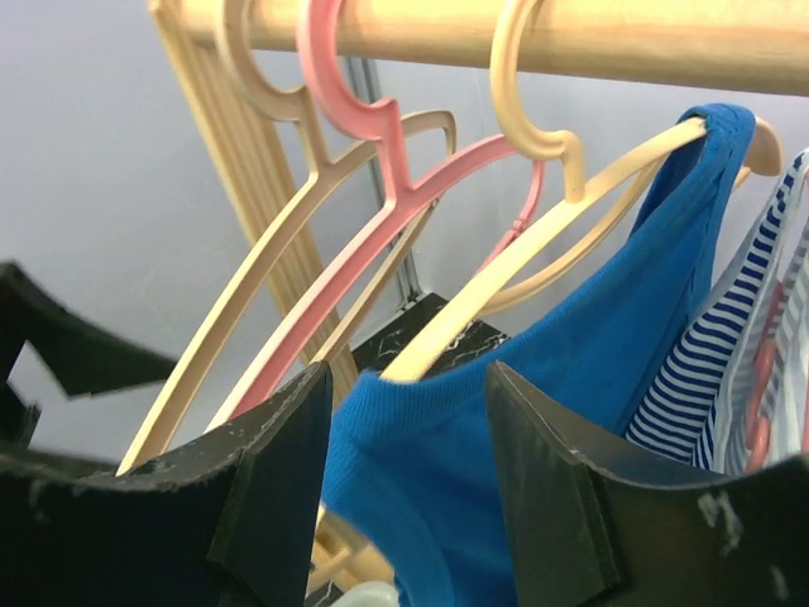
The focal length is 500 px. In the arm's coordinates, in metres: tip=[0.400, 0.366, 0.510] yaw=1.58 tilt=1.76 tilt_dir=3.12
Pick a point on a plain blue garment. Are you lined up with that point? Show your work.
Plain blue garment: pixel (411, 479)
Going straight down, the gripper lands at: (450, 566)
Gap right in the image ≈ -0.008 m
Gap up in the image ≈ 0.007 m
Image right, in the arm's axes = (cos(yaw), sin(yaw)) = (cos(1.58), sin(1.58)) = (-0.009, 1.000)
Image up, in the arm's axes = (-sin(yaw), cos(yaw)) = (-1.000, -0.009)
Move = gap right · image right + gap up · image up = -0.008 · (-0.009, 1.000) + 0.007 · (-1.000, -0.009) = (-0.007, -0.008) m
Goal = tip + move = (0.400, 0.366) + (-0.007, -0.008) = (0.393, 0.358) m
Length of the move = √((-0.007)² + (-0.008)²) = 0.011 m
Lined up (within 0.02 m)? 0.011 < 0.02, so yes
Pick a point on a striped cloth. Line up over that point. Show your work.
Striped cloth: pixel (673, 423)
Going straight down, the gripper lands at: (450, 566)
Gap right in the image ≈ 0.139 m
Gap up in the image ≈ 0.084 m
Image right, in the arm's axes = (cos(yaw), sin(yaw)) = (cos(1.58), sin(1.58)) = (-0.009, 1.000)
Image up, in the arm's axes = (-sin(yaw), cos(yaw)) = (-1.000, -0.009)
Move = gap right · image right + gap up · image up = 0.139 · (-0.009, 1.000) + 0.084 · (-1.000, -0.009) = (-0.085, 0.138) m
Goal = tip + move = (0.400, 0.366) + (-0.085, 0.138) = (0.315, 0.504) m
Length of the move = √((-0.085)² + 0.138²) = 0.162 m
Lined up before moving (within 0.02 m)? 0.162 ≥ 0.02, so no
